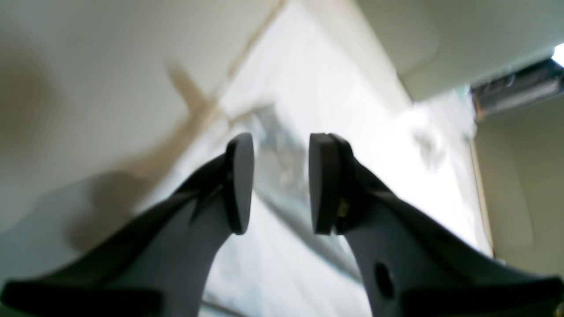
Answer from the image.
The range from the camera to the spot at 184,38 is 22.1 centimeters.
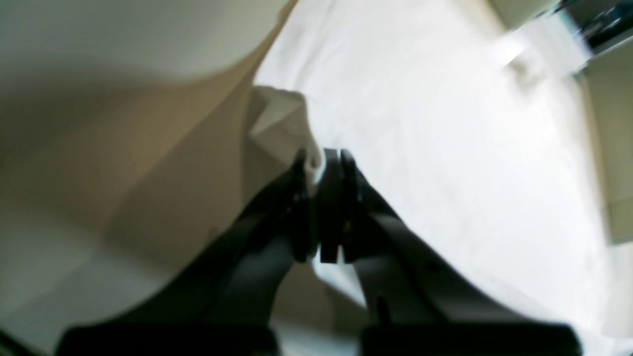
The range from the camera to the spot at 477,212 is 32.4 centimeters.
